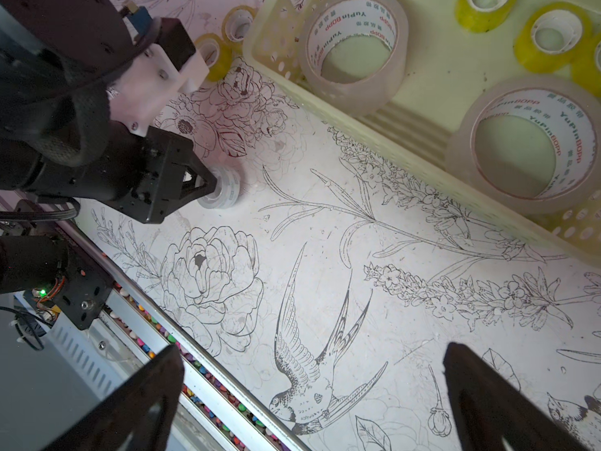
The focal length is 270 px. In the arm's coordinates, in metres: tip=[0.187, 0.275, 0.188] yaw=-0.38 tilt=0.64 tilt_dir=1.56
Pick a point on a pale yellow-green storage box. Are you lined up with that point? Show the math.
Pale yellow-green storage box: pixel (591, 228)
Where the gripper would land if lowered straight down: (364, 287)
Error right in the picture ≈ 0.154 m
Error up in the picture ≈ 0.049 m
Picture right, in the arm's axes = (cos(yaw), sin(yaw)) = (cos(-0.38), sin(-0.38)) = (0.929, -0.371)
Picture up, in the arm's axes = (-sin(yaw), cos(yaw)) = (0.371, 0.929)
Move = error right · picture right + error up · picture up = 0.154 · (0.929, -0.371) + 0.049 · (0.371, 0.929) = (0.161, -0.012) m
Target = tip + move = (0.187, 0.275) + (0.161, -0.012) = (0.348, 0.263) m
Length of the move = √(0.161² + (-0.012)²) = 0.161 m
Lined up (within 0.02 m)? 0.161 ≥ 0.02, so no
